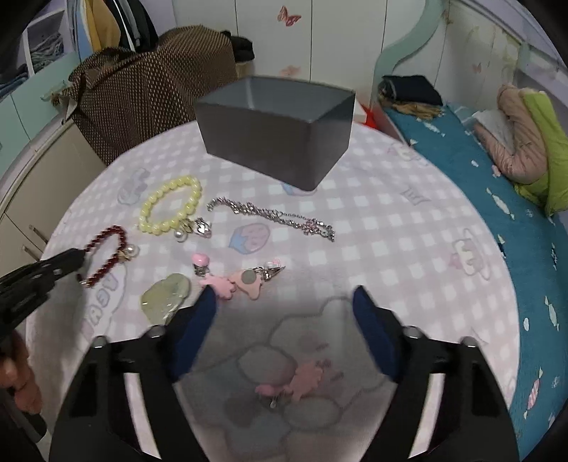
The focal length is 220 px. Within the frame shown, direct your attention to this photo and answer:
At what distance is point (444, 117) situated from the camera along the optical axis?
0.881 metres

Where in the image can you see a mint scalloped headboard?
(408,46)

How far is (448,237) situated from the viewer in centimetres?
15.3

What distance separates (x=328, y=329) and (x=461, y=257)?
0.130 meters

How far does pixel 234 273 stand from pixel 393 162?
7.72 inches

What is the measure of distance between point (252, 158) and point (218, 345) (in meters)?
0.161

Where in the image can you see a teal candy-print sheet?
[525,248]

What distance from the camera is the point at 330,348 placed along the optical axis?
0.380 ft

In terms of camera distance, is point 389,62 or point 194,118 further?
point 389,62

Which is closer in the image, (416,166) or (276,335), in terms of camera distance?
(276,335)

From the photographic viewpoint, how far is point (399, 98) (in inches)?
31.86

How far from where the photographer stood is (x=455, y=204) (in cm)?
17.3

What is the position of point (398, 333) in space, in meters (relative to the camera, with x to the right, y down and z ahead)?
(0.045, 0.040, 0.070)

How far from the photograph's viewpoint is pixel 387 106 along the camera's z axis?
91.0 centimetres

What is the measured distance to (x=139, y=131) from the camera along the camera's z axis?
0.549m

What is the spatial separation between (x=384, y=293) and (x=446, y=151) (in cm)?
91.3

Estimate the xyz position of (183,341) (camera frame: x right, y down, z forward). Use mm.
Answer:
(-38, 42, 70)

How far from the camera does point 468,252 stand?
0.142 meters

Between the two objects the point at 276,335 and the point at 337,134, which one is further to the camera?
the point at 337,134
